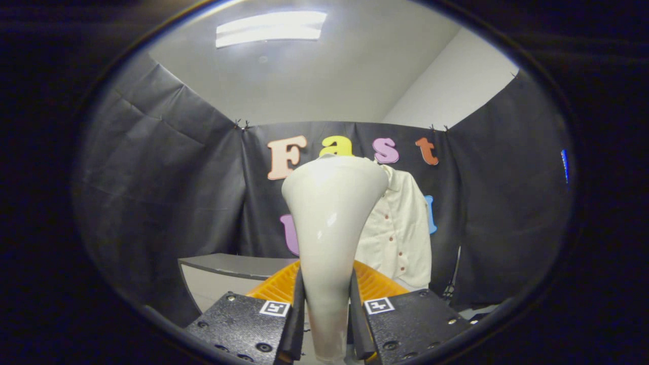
Which object, the garment steamer @ 329,228 or the cream button-front shirt @ 403,233, has more distance to the camera?
[A] the cream button-front shirt
[B] the garment steamer
Answer: A
From the camera, how far is the surface at 361,281?
[A] 8 inches
[B] 4 inches
Answer: B
Any idea how far the cream button-front shirt @ 403,233 is from the garment steamer @ 329,228?
[A] 22 inches
[B] 33 inches
Answer: A
Which lies at the greater depth: the surface at 307,162 or the surface at 398,257?
[A] the surface at 398,257
[B] the surface at 307,162
Answer: B
Need to know the nearer one: the surface at 401,218 or the surface at 207,194.
[A] the surface at 207,194
[B] the surface at 401,218
Answer: B
Say how far the surface at 398,257 is from the surface at 361,281.
[A] 21 inches
[B] 7 inches
[C] 12 inches
[D] 37 inches
Answer: A
Would you say the surface at 277,244 or the surface at 341,280 is farther from the camera?
[A] the surface at 341,280
[B] the surface at 277,244
Answer: B
